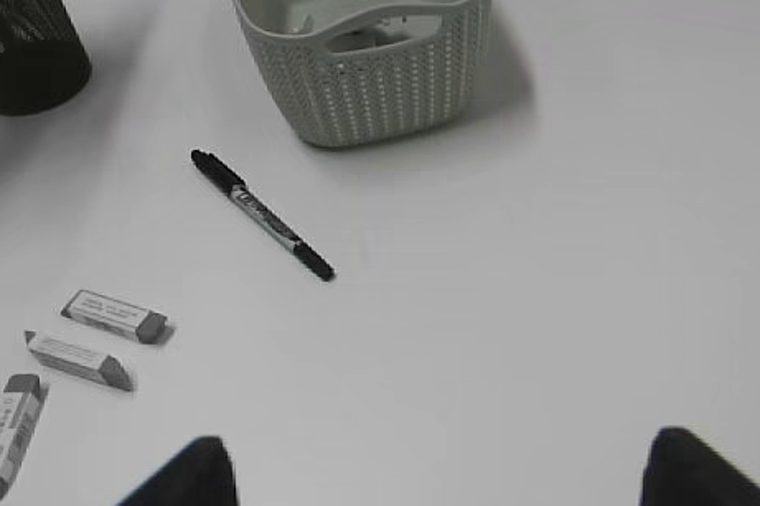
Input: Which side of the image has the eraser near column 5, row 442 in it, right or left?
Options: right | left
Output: left
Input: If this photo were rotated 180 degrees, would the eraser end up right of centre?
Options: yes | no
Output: yes
